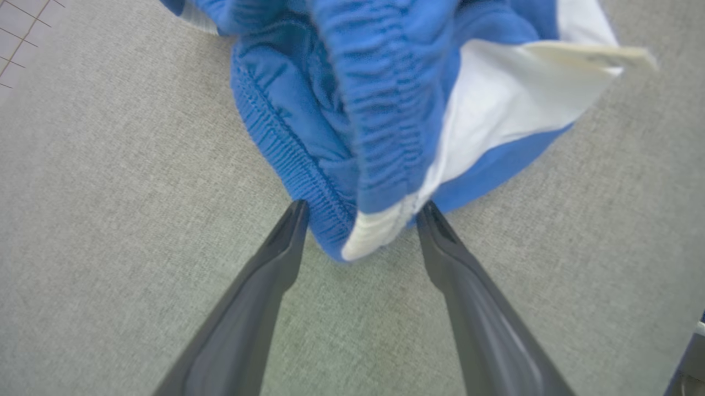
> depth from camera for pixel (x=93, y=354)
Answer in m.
0.130 metres.
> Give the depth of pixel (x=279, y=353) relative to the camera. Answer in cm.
11.7 centimetres.
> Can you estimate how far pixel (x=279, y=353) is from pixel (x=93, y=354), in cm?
10.1 centimetres.
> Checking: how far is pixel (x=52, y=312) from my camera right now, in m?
0.139 metres.
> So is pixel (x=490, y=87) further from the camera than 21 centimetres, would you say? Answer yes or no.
No.
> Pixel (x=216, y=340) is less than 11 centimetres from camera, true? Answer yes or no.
Yes.
